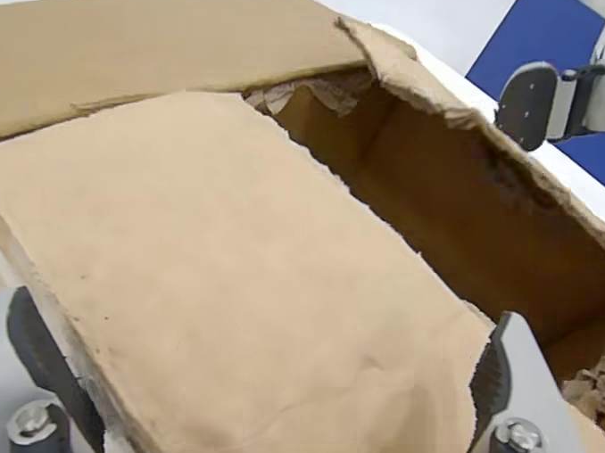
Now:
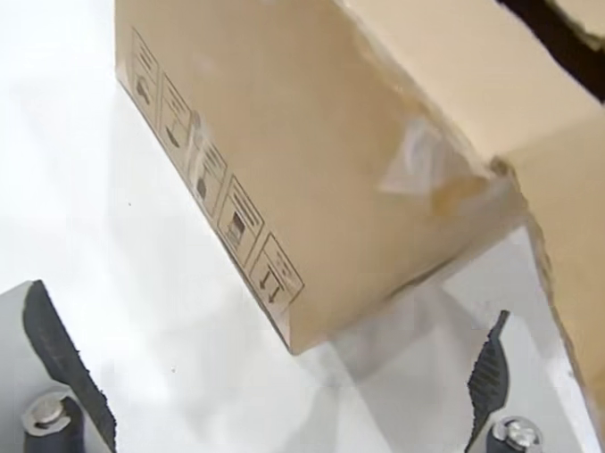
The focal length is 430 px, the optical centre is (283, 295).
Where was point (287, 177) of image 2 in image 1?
out of view
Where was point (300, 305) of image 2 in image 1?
out of view
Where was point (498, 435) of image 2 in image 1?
on the gripper
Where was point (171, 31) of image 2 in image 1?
hidden
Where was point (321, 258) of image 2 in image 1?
out of view
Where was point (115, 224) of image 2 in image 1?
out of view
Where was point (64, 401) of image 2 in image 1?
on the gripper
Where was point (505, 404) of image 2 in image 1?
on the gripper
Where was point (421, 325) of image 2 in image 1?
out of view
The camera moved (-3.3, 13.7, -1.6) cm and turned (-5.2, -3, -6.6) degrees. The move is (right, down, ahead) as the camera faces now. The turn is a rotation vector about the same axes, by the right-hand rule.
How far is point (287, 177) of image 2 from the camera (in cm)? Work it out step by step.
In image 1: out of view, so can't triangulate
Estimated depth ≈ 18.4 cm
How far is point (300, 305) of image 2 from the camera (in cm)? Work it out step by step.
In image 1: out of view, so can't triangulate
Estimated depth ≈ 21.7 cm
